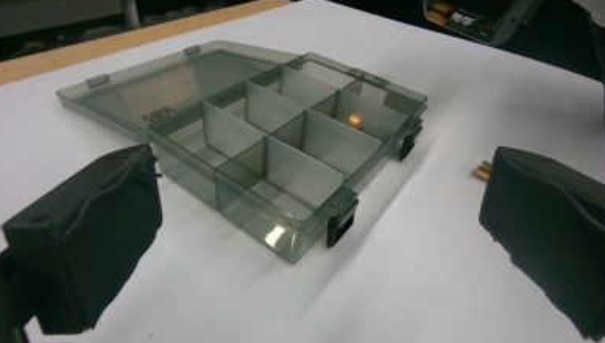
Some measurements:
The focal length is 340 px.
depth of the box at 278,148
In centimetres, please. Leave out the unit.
22.9
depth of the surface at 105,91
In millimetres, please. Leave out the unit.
319
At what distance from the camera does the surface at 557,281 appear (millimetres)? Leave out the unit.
68
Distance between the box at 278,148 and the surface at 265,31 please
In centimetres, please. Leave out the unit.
34.0
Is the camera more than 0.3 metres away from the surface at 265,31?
Yep.
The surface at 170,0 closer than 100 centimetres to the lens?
Nope.
